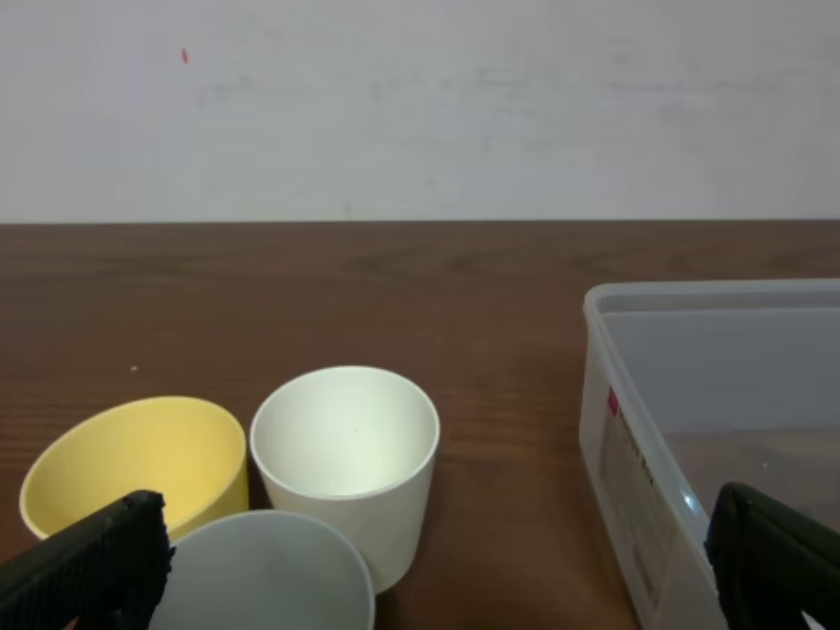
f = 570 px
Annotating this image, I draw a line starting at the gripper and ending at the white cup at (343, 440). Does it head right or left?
left
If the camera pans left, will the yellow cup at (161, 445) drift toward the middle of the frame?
yes
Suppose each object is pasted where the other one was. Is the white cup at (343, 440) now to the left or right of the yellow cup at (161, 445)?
left
